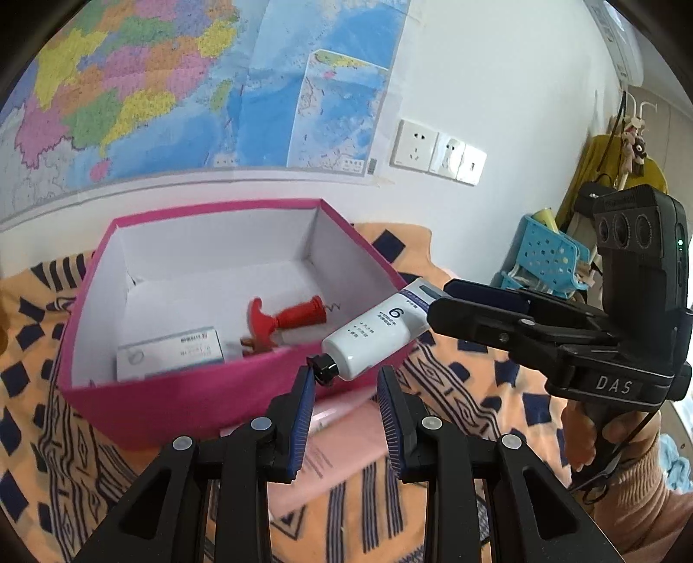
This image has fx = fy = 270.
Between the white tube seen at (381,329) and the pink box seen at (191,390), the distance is 0.119 meters.
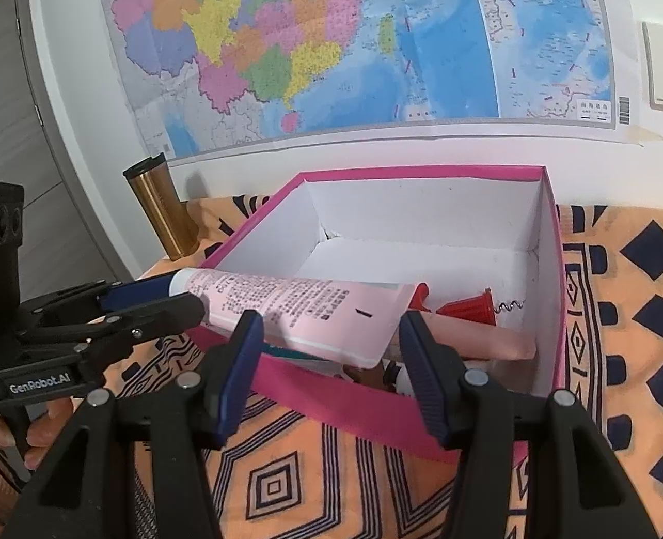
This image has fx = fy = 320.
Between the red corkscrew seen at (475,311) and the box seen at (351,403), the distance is 0.141 meters.
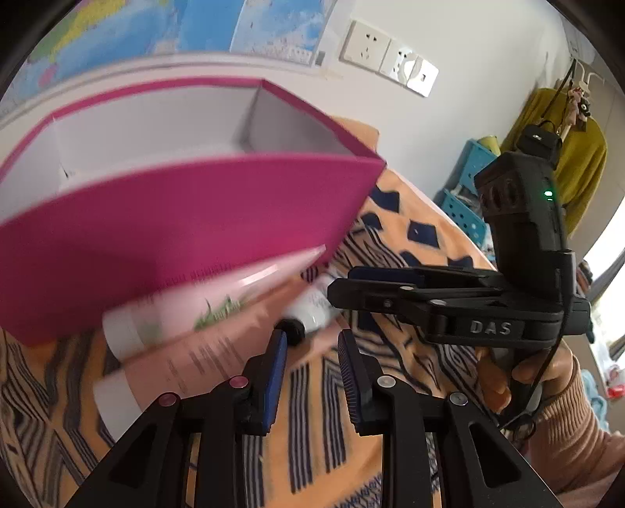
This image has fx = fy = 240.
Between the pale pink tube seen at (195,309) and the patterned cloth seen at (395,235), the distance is 0.237 meters.
